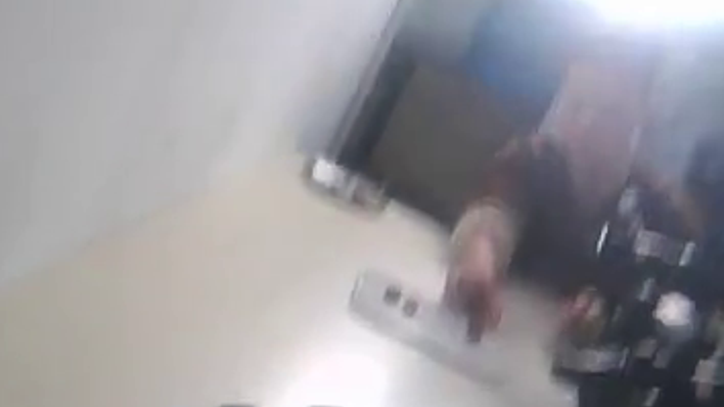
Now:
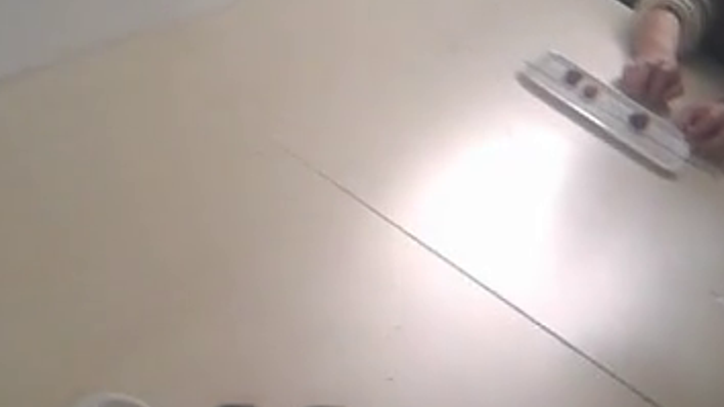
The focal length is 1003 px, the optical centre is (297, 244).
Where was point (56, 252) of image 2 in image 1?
out of view
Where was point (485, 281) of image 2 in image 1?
out of view
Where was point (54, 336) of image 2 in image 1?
out of view
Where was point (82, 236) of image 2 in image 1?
out of view
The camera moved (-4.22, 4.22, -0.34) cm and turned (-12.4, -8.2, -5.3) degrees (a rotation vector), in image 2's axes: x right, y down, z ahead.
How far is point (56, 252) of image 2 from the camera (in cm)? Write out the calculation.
In image 1: out of view, so can't triangulate
Depth by eye ~ 65.4 cm
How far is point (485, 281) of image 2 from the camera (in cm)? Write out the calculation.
In image 1: out of view, so can't triangulate
Depth by eye ~ 87.5 cm
